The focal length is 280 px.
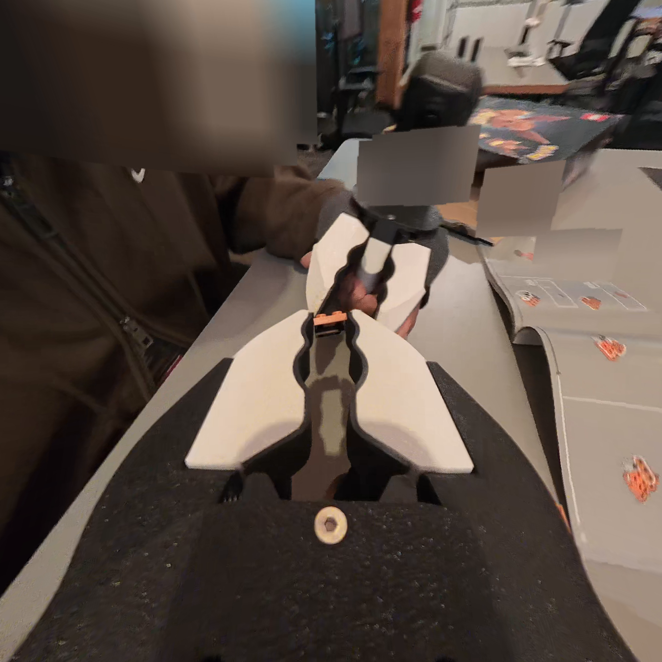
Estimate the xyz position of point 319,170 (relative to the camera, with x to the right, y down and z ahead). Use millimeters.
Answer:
(-89, -1241, 2143)

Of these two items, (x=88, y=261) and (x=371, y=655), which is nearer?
(x=371, y=655)

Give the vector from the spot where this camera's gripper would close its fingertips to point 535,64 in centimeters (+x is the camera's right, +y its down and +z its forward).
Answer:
(114.9, -148.6, 141.4)

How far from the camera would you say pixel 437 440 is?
0.070 meters

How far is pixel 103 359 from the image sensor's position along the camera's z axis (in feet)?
0.718

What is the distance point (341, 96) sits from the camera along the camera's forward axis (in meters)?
1.515

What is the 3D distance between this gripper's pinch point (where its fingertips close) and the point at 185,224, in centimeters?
22.5

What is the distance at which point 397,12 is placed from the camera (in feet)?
6.556

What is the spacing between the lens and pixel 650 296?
304 millimetres

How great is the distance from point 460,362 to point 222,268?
0.967 ft

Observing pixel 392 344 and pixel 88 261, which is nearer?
pixel 392 344

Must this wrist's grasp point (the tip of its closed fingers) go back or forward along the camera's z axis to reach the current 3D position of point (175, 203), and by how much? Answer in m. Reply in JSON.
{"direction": "forward", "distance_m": 0.124}

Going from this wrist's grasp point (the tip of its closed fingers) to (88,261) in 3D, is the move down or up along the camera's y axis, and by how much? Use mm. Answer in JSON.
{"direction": "up", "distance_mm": 42}

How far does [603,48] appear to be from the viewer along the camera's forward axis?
2774 mm

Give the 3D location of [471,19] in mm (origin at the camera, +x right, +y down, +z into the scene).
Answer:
(2299, -5117, 4557)

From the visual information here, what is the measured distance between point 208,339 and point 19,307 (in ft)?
0.476

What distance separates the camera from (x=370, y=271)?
0.227 meters

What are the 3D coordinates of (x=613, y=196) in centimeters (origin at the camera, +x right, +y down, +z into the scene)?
(44.9, -21.4, 44.1)

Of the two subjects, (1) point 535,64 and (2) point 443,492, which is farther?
(1) point 535,64

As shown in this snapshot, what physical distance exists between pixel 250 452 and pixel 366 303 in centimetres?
18.2

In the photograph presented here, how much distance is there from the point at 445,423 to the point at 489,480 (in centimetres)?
1.6

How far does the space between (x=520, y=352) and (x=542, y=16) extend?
2.169 m

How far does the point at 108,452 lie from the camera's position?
235 millimetres

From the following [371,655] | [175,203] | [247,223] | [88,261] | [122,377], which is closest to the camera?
[371,655]

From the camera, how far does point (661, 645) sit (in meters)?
0.149

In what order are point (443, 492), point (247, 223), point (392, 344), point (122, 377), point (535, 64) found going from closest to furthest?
point (443, 492)
point (392, 344)
point (122, 377)
point (247, 223)
point (535, 64)

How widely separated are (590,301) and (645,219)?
25.5cm
